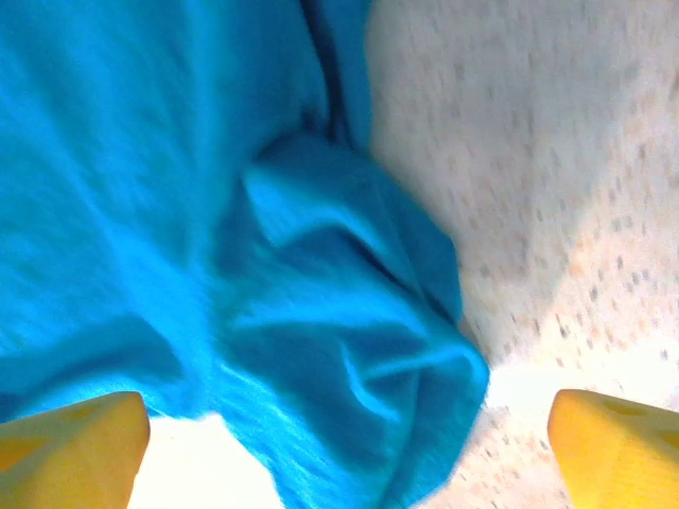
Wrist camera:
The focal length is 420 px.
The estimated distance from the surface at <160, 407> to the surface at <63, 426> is 16.1 cm.
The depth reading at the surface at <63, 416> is 7.8 cm.
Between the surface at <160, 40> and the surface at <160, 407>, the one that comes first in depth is the surface at <160, 40>.
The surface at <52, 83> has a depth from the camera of 20.2 cm.
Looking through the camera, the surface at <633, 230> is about 13.3 cm away.
